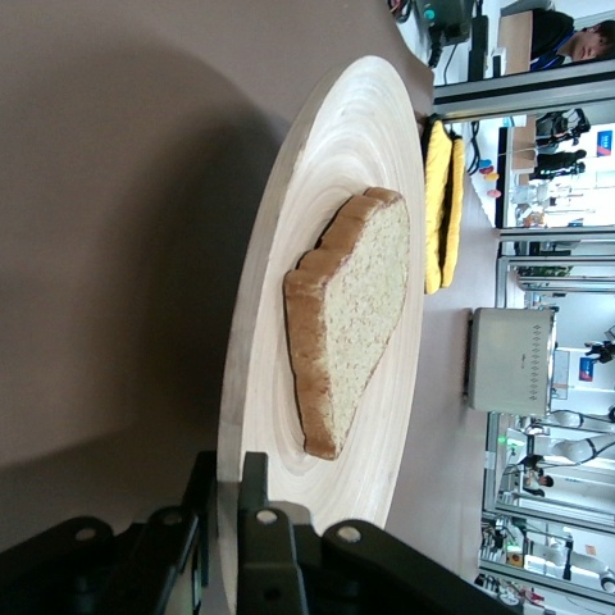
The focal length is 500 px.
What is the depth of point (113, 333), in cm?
19.5
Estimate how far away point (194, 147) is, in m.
0.23
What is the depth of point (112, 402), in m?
0.20
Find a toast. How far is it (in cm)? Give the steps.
Location: (352, 322)
Opposite edges: (296, 402), (388, 190)
Size in the image = sqrt((388 - 296)^2 + (402 - 190)^2) = 231 px
Physical size ≈ 13.5 cm
Distance = focal length * physical size / size in the image = 500 * 13.5 / 231 = 29.2 cm
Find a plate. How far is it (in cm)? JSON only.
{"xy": [360, 154], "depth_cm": 28.3}
